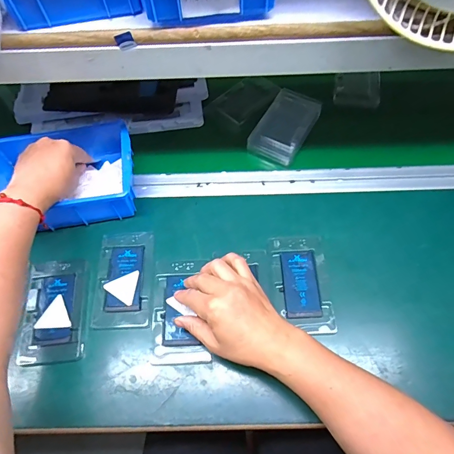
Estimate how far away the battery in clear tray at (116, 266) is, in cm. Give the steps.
Endpoints: (124, 233), (119, 329)
Actual size: about 12.5 cm
Apparent size = sqrt((124 - 119)^2 + (329 - 233)^2) = 96 px
Focal length: about 350 px
Depth = focal length * actual size / apparent size = 350 * 12.5 / 96 = 45.6 cm
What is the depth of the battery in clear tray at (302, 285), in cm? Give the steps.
Endpoints: (293, 236), (311, 335)
Actual size: about 12.8 cm
Apparent size = sqrt((311 - 293)^2 + (335 - 236)^2) = 101 px
Depth = focal length * actual size / apparent size = 350 * 12.8 / 101 = 44.4 cm
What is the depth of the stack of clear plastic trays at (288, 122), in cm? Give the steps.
Endpoints: (302, 94), (264, 158)
Actual size: about 12.0 cm
Apparent size = sqrt((302 - 264)^2 + (158 - 94)^2) = 74 px
Depth = focal length * actual size / apparent size = 350 * 12.0 / 74 = 56.8 cm
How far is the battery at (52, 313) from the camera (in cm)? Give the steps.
Endpoints: (55, 261), (48, 364)
Actual size: about 13.1 cm
Apparent size = sqrt((55 - 48)^2 + (364 - 261)^2) = 103 px
Depth = focal length * actual size / apparent size = 350 * 13.1 / 103 = 44.5 cm
